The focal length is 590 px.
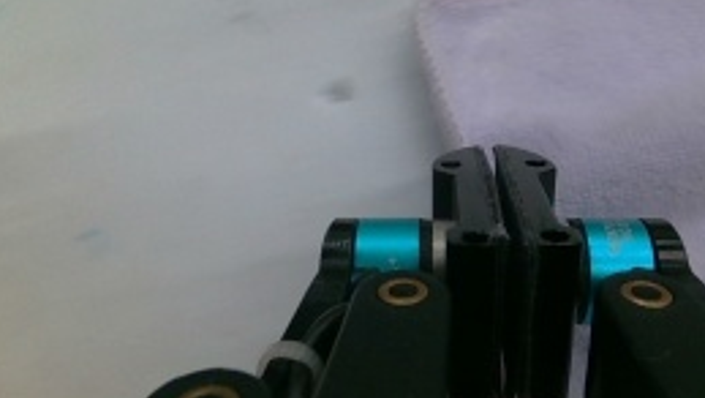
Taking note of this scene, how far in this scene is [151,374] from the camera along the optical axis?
11.1cm

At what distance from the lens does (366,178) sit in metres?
0.122

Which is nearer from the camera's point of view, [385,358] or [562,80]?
[385,358]

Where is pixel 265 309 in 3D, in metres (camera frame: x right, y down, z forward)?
(-0.016, 0.020, 0.113)

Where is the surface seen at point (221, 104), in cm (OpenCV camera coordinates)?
(-2.9, -2.1, 13.7)

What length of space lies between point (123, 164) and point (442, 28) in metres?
0.075

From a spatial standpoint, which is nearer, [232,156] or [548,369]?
[548,369]

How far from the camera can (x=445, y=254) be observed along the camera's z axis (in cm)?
7.7

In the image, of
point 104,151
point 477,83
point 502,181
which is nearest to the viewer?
point 502,181

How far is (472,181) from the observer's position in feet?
0.292

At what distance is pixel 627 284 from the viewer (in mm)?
70

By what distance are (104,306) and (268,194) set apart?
36 mm

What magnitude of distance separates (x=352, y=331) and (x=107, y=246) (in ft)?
0.250

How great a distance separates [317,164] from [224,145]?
0.84 inches

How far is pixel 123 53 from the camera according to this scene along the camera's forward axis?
0.149 meters

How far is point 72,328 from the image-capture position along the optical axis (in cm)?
11.8

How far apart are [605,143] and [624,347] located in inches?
1.79

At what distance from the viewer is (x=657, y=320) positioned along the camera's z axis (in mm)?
63

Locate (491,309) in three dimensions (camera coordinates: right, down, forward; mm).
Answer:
(18, 14, 76)

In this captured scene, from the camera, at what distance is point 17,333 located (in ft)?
0.391

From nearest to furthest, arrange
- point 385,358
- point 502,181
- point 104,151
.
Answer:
point 385,358
point 502,181
point 104,151

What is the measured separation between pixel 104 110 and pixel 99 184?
0.019 meters
